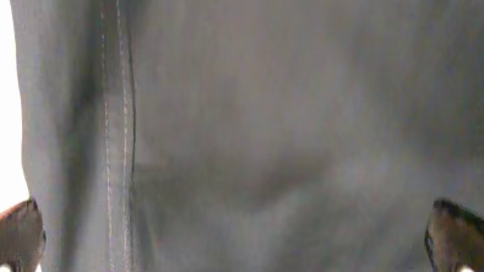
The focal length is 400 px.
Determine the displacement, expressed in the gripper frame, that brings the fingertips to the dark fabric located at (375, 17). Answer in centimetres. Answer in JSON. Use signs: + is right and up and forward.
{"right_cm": 5, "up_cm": 3, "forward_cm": 6}
